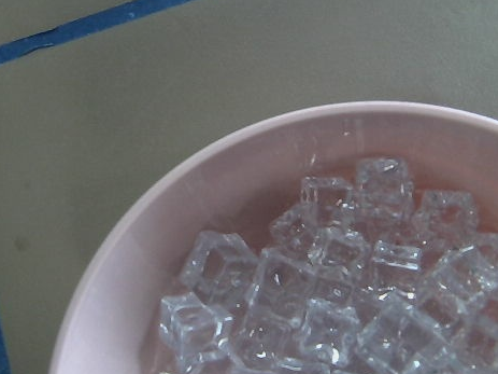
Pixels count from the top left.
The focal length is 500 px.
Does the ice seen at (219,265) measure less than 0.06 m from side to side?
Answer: Yes
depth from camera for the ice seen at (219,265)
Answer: 21.0 cm
